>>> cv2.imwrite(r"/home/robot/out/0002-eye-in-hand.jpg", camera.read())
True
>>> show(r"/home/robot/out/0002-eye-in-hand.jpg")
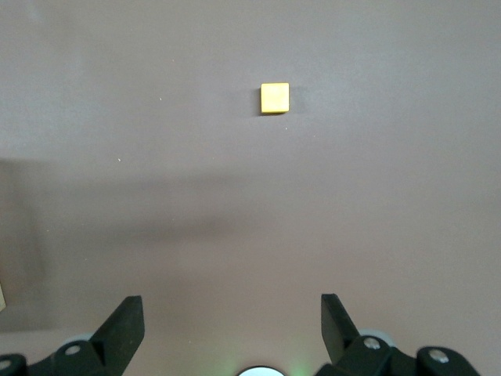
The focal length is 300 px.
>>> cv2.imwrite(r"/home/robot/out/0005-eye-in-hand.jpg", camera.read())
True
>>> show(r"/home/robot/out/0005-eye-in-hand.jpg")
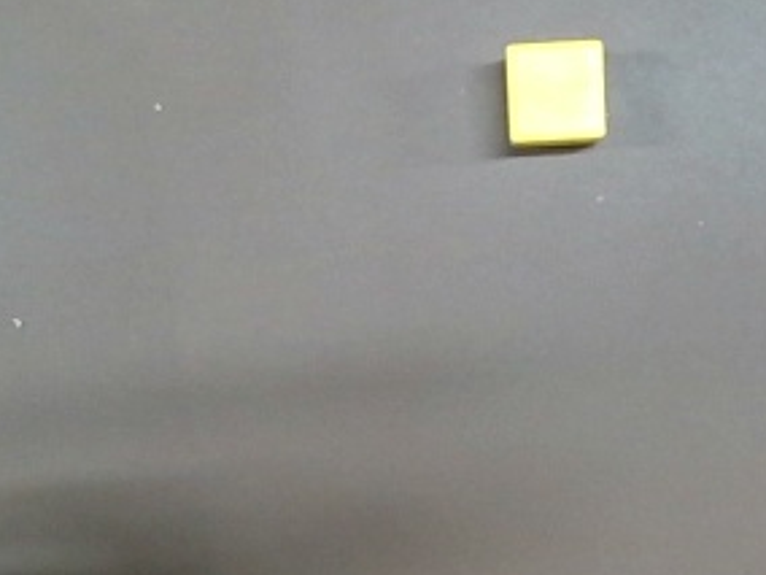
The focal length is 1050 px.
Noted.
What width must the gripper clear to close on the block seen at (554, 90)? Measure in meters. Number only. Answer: 0.052
